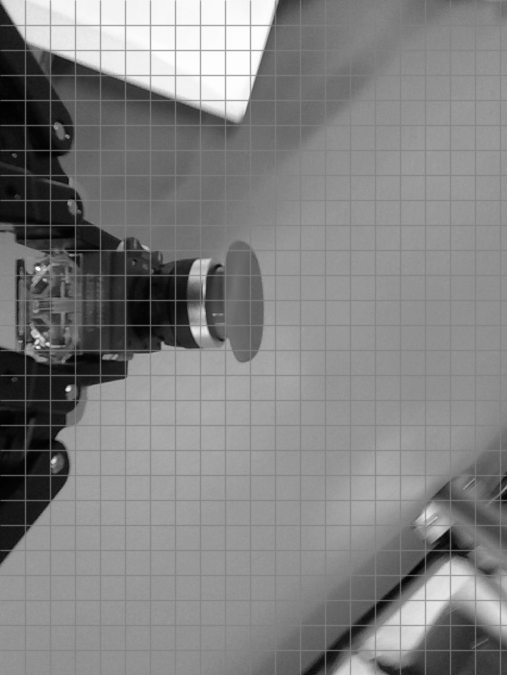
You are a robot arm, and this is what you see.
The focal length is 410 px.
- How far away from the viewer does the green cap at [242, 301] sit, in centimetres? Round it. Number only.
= 13
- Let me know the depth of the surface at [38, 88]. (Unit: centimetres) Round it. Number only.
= 10
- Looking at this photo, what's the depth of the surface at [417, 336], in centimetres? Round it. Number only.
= 43
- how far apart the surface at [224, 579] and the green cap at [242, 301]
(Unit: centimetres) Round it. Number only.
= 40
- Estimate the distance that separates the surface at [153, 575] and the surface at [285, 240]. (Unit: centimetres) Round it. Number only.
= 37
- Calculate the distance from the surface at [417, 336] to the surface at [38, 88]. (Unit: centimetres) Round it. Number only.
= 41
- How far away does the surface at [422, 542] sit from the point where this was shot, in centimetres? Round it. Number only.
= 45
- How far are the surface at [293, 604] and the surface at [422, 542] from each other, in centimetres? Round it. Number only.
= 15
